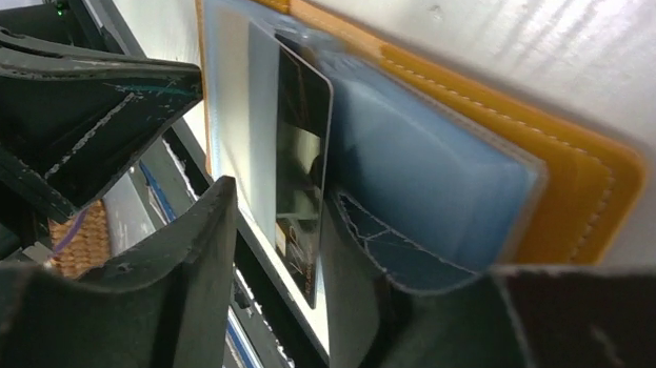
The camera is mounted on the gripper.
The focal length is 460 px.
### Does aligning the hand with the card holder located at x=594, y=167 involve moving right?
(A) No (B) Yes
B

